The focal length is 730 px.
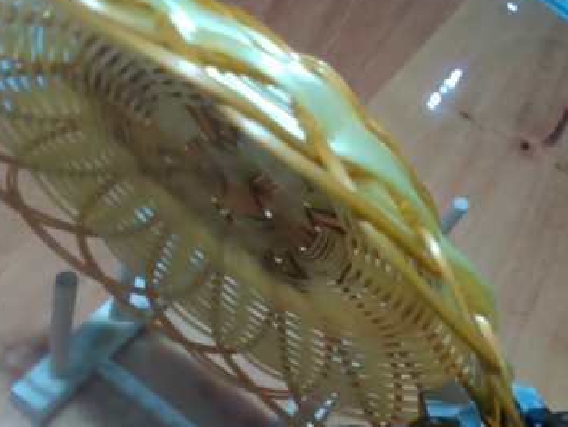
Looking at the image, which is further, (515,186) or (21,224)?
(515,186)

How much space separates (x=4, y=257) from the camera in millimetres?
422

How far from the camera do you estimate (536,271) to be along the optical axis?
524 millimetres

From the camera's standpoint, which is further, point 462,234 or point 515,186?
point 515,186

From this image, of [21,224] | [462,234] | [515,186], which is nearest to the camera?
[21,224]

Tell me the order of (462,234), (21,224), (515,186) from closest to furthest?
(21,224) → (462,234) → (515,186)

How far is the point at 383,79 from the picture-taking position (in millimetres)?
599

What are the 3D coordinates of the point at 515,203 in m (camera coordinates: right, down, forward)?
(0.182, -0.008, 0.559)

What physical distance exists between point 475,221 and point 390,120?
0.106 metres

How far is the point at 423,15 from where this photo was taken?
2.183 feet

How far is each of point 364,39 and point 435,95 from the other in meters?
0.077

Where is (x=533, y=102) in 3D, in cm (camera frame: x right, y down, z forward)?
(22.2, -9.9, 63.9)

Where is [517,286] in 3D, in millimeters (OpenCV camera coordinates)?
(168, 52, 512)

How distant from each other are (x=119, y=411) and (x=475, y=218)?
292mm

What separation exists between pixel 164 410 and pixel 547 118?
0.424 metres

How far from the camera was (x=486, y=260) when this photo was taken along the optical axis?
1.695ft

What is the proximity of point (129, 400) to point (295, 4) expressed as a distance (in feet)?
1.210

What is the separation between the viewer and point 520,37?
2.261 ft

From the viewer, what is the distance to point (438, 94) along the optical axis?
0.608 m

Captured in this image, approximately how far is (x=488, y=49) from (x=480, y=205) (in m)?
0.190

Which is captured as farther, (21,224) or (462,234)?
(462,234)

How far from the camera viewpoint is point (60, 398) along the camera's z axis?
37.7 cm

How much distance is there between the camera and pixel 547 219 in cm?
55.8
